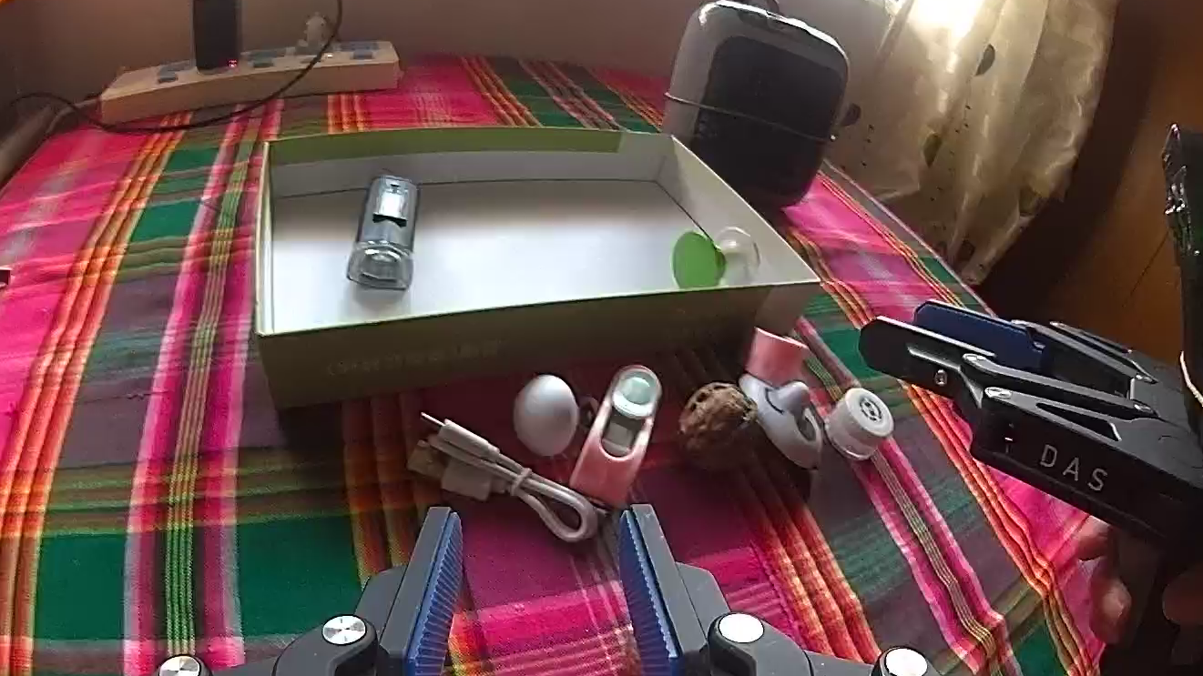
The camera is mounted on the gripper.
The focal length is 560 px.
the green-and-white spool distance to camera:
0.25 m
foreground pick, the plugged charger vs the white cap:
the white cap
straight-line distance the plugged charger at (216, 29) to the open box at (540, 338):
0.39 m
